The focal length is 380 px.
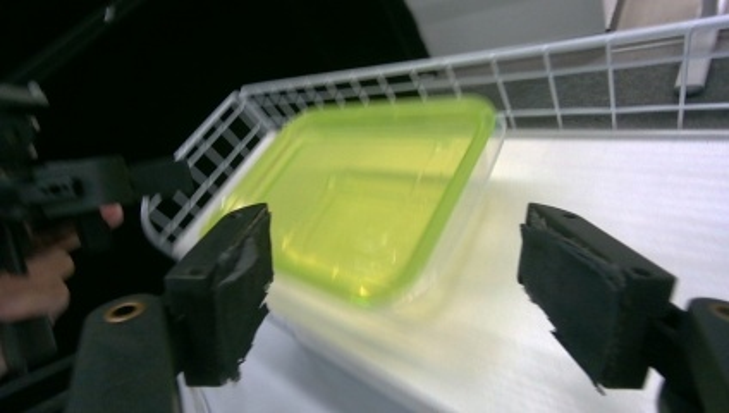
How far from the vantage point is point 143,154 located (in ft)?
3.617

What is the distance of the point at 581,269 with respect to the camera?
74 millimetres

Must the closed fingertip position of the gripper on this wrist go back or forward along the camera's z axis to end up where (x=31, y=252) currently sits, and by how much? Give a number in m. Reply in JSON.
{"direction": "forward", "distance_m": 0.098}

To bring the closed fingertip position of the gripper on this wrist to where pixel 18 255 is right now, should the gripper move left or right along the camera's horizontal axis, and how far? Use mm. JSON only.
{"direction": "left", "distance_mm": 200}

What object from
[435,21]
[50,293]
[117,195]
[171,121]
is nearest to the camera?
[117,195]

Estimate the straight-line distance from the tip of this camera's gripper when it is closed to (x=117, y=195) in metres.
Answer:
0.159

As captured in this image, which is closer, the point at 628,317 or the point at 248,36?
the point at 628,317

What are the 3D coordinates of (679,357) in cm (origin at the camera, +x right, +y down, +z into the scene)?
(5.2, 2.5, 6.1)

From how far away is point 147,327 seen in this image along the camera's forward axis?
62 mm

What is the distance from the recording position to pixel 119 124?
1.041 meters

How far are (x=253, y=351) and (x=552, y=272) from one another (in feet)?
1.568

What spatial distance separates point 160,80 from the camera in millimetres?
1079

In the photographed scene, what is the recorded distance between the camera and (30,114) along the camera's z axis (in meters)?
0.237

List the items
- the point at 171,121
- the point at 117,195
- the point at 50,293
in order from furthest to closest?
1. the point at 171,121
2. the point at 50,293
3. the point at 117,195

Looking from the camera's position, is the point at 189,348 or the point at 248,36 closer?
the point at 189,348

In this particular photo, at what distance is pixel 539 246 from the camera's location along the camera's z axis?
0.289ft

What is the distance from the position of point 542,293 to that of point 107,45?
122.6 cm

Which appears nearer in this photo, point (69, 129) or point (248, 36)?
point (69, 129)

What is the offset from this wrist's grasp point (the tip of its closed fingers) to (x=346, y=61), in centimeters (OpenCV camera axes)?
(-7.9, -58.8, 138.5)

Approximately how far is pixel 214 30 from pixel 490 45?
122.1 centimetres

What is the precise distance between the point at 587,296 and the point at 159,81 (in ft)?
4.099

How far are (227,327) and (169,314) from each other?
0.035 ft

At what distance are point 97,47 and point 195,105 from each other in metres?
0.278

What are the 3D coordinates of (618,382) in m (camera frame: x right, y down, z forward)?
(0.048, 0.033, 0.069)

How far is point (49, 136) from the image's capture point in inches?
37.37

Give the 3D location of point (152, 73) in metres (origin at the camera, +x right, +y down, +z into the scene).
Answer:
(-0.605, -0.380, 1.061)

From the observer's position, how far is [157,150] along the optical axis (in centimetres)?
112.5
